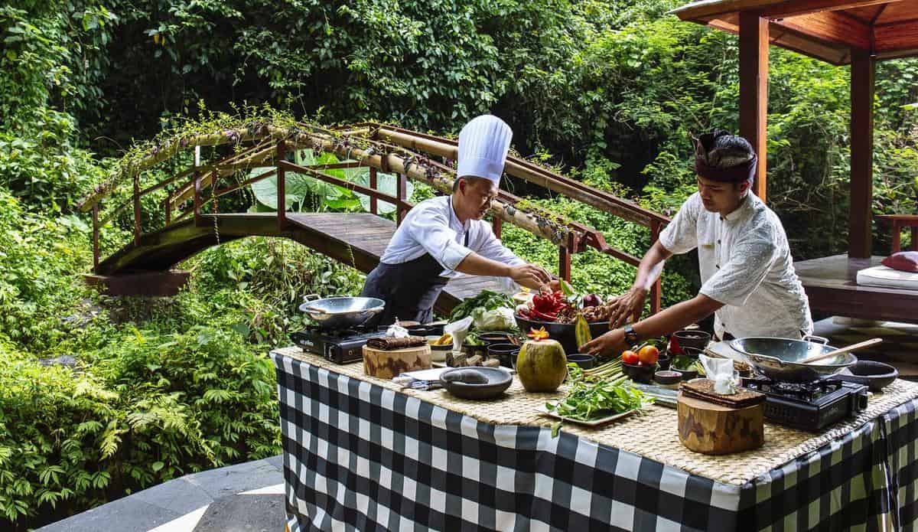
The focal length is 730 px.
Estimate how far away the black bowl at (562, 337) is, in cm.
279.9
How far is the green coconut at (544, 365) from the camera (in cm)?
243.6
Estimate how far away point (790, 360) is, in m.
2.102
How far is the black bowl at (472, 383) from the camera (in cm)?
243.2
